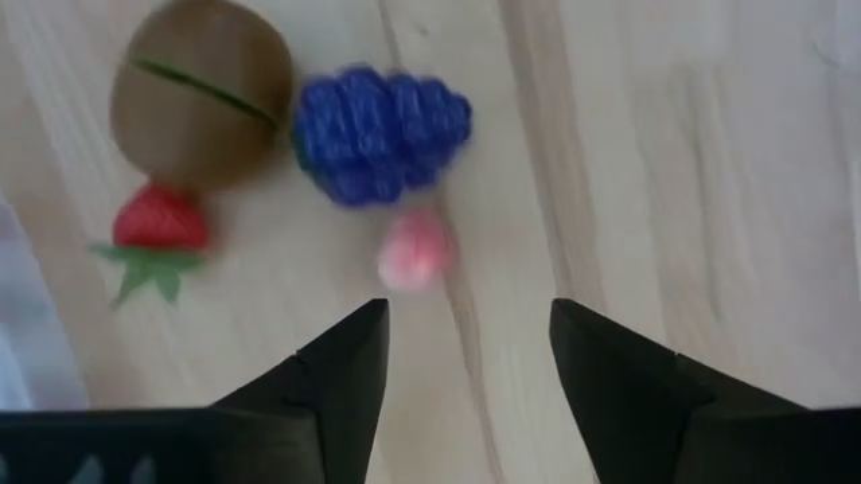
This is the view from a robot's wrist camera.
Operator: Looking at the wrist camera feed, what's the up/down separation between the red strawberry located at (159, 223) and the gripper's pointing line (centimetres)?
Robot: up: 1.1 cm
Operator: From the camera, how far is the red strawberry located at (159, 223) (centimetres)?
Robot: 15.2 cm
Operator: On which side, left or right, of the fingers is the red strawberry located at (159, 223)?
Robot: left
